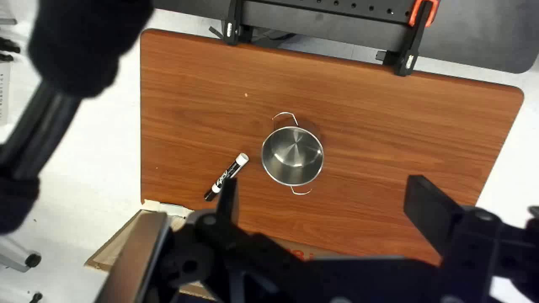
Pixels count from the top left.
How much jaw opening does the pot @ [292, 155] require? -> Around 0.101 m across.
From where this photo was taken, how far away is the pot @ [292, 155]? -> Roughly 0.519 m from the viewpoint.
